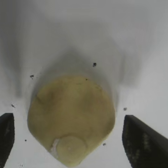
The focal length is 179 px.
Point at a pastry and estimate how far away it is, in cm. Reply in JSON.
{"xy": [71, 119], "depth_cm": 10.6}
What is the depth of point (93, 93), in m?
0.119
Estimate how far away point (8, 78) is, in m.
0.138
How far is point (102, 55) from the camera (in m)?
0.133
